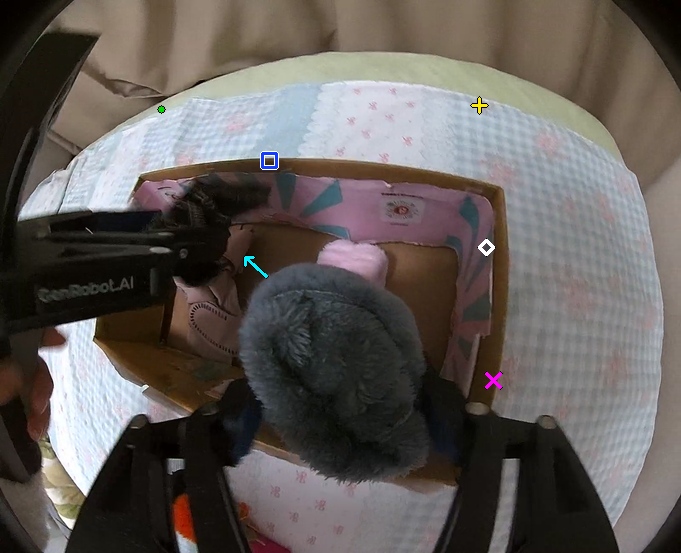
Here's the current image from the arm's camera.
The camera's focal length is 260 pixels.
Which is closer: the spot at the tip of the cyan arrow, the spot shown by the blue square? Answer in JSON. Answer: {"answer": "spot shown by the blue square"}
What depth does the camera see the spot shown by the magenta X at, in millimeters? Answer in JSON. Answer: {"answer_mm": 106}
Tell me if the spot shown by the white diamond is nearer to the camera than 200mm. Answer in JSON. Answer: {"answer": true}
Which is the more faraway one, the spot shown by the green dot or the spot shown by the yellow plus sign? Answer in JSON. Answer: {"answer": "spot shown by the green dot"}
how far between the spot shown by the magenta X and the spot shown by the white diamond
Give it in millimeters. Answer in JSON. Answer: {"answer_mm": 76}
